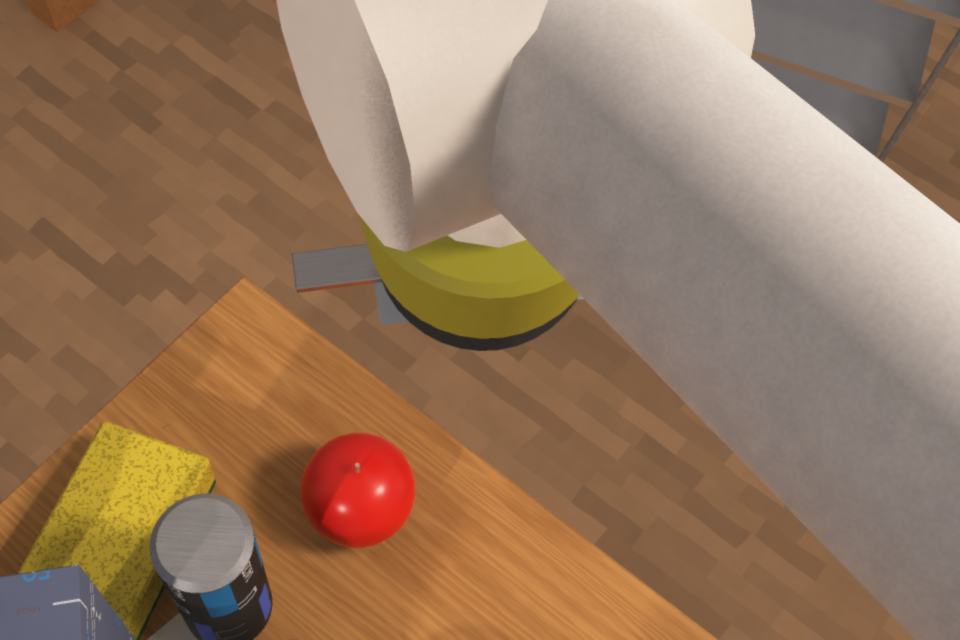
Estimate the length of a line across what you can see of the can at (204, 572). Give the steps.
True size ≈ 5.1 cm
Edges: (164, 584), (260, 556)
Apparent size = √((260 - 164)² + (584 - 556)²) = 100 px
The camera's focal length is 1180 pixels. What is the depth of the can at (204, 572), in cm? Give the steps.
Distance from the camera = focal length × true size / apparent size = 1180 × 5.1 / 100 = 60.2 cm
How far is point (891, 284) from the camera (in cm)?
15.4
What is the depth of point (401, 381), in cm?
168.2
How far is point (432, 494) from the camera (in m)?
0.770
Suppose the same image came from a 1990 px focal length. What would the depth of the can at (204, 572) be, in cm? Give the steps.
Distance from the camera = focal length × true size / apparent size = 1990 × 5.1 / 100 = 101.5 cm
